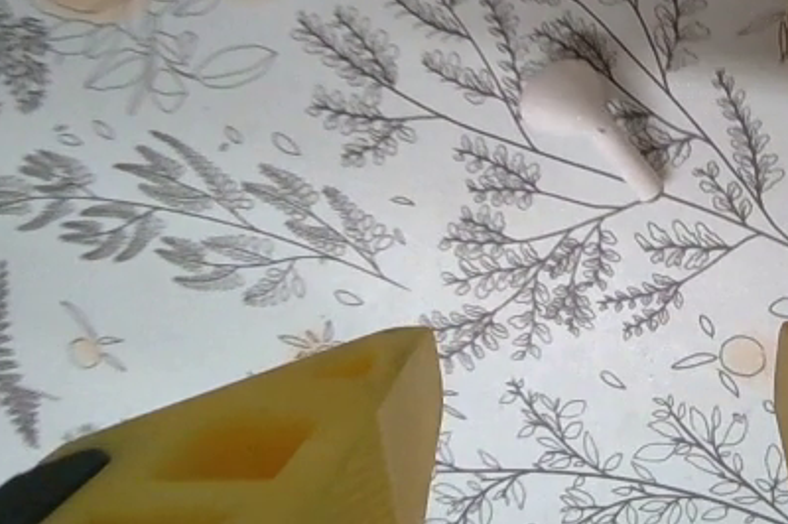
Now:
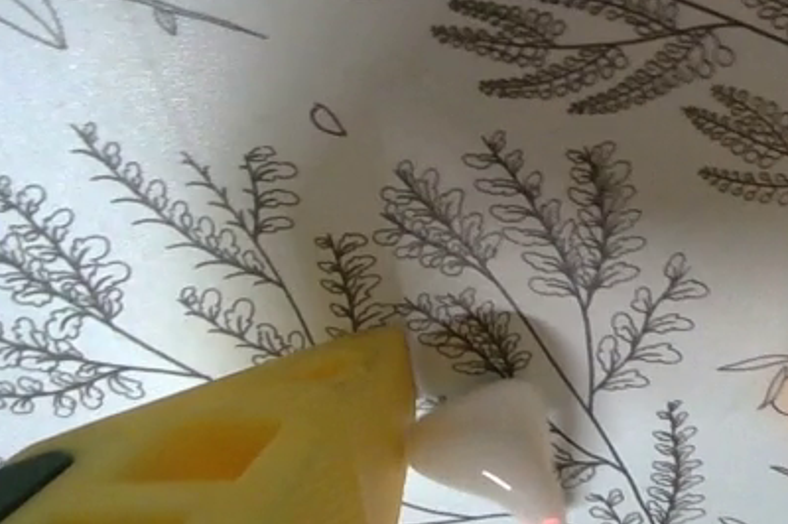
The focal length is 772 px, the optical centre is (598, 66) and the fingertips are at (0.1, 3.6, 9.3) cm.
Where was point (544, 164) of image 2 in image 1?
out of view
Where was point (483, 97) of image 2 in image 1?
out of view
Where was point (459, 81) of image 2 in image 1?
out of view
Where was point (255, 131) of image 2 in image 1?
out of view
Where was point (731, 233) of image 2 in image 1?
out of view
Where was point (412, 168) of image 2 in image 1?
out of view
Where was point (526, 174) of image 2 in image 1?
out of view
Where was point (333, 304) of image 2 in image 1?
[498, 43]
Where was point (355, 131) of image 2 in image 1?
out of view
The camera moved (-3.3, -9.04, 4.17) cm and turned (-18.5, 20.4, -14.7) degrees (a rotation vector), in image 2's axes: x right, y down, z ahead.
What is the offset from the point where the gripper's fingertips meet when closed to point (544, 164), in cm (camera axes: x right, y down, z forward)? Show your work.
In image 1: out of view, so can't triangulate
Estimated depth ≈ 8.2 cm
Right of the camera = (x − centre x) × depth / focal length = (544 − 598) × 8.2 / 772 = -0.6 cm
Down from the camera = (y − centre y) × depth / focal length = (164 − 66) × 8.2 / 772 = 1.0 cm
From the fingertips = (right, down, depth) − fingertips = (-0.6, 1.0, 8.2) − (0.1, 3.6, 9.3) = (-0.7, -2.6, -1.1) cm
Would closing now pinch that exact spot? no
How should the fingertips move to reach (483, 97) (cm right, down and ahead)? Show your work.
In image 1: out of view, so can't triangulate
Estimated depth ≈ 7.8 cm
Right of the camera = (x − centre x) × depth / focal length = (483 − 598) × 7.8 / 772 = -1.2 cm
Down from the camera = (y − centre y) × depth / focal length = (97 − 66) × 7.8 / 772 = 0.3 cm
From the fingertips = (right, down, depth) − fingertips = (-1.2, 0.3, 7.8) − (0.1, 3.6, 9.3) = (-1.3, -3.3, -1.5) cm
Would closing now pinch that exact spot? no
